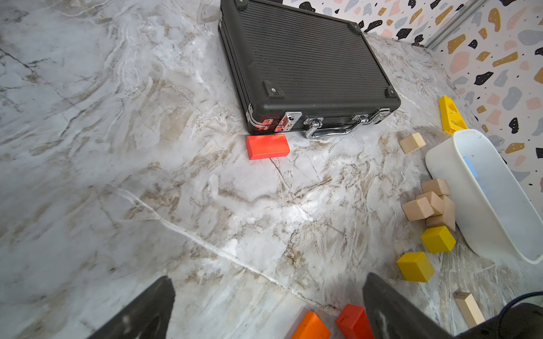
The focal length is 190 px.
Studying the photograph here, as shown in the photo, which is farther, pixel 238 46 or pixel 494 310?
pixel 494 310

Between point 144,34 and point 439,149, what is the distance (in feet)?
1.865

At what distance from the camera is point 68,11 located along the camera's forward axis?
0.841 feet

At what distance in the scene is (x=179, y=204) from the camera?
8.65 inches

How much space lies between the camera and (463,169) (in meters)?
0.352

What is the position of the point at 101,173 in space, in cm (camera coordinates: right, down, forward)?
(-17.9, -0.3, 20.4)

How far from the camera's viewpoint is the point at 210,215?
0.227 meters

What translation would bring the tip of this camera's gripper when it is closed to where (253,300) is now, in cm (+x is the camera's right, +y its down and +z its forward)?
(-1.7, 7.9, 11.6)

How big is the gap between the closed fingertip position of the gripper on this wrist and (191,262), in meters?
0.141

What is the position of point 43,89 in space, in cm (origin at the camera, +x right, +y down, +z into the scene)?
(-25.1, -9.1, 21.3)

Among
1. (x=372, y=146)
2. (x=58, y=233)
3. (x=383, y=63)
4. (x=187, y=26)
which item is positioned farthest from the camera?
(x=383, y=63)

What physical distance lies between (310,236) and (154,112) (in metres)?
0.258

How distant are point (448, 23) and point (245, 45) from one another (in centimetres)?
84.0

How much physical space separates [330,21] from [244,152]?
1.007 feet

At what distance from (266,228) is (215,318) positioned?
0.335 ft

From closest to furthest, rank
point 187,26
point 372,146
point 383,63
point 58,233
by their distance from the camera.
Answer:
point 58,233
point 187,26
point 372,146
point 383,63

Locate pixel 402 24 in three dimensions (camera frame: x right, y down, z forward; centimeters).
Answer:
(43.0, -45.9, 61.3)

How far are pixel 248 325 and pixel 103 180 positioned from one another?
0.691 ft

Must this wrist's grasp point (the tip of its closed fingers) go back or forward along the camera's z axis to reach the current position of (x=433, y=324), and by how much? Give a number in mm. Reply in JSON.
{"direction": "back", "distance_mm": 30}

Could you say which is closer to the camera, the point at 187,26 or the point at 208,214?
the point at 208,214

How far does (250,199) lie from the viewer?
251 mm

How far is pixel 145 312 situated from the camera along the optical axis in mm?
73

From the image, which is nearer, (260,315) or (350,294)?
(260,315)

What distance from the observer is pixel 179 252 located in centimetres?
20.3

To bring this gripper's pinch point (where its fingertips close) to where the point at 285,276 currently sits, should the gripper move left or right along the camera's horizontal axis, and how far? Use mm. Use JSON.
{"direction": "right", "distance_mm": 21}

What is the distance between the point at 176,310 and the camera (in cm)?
18.5

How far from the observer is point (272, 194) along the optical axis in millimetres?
265
